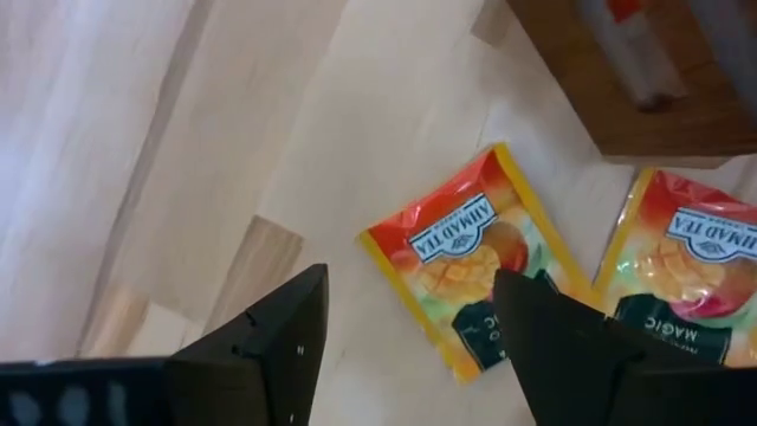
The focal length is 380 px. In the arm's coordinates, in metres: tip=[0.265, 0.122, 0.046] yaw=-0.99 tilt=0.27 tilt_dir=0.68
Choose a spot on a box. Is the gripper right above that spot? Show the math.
Box: at (626, 82)
Spot straight below the gripper: (411, 257)
Gap right in the picture: about 0.061 m
Gap up in the picture: about 0.057 m
Picture right, in the arm's axes = (cos(yaw), sin(yaw)) = (cos(-0.99), sin(-0.99)) = (0.549, -0.836)
Picture up, in the arm's axes = (-sin(yaw), cos(yaw)) = (0.836, 0.549)
Move = gap right * picture right + gap up * picture up = 0.061 * (0.549, -0.836) + 0.057 * (0.836, 0.549) = (0.081, -0.020) m
Goal = tip + move = (0.265, 0.122) + (0.081, -0.020) = (0.346, 0.102) m
Distance to move = sqrt(0.081^2 + (-0.020)^2) = 0.083 m
Lined up (within 0.02 m)? 0.083 >= 0.02, so no
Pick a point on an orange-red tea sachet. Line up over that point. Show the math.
Orange-red tea sachet: at (470, 257)
Spot straight below the gripper: (411, 257)
Gap right in the picture: about 0.022 m
Gap up in the picture: about 0.000 m
Picture right, in the arm's axes = (cos(yaw), sin(yaw)) = (cos(-0.99), sin(-0.99)) = (0.549, -0.836)
Picture up, in the arm's axes = (-sin(yaw), cos(yaw)) = (0.836, 0.549)
Move = gap right * picture right + gap up * picture up = 0.022 * (0.549, -0.836) + 0.000 * (0.836, 0.549) = (0.012, -0.018) m
Goal = tip + move = (0.265, 0.122) + (0.012, -0.018) = (0.277, 0.104) m
Distance to move = sqrt(0.012^2 + (-0.018)^2) = 0.022 m
Lined up before the move (within 0.02 m)? 0.022 >= 0.02, so no
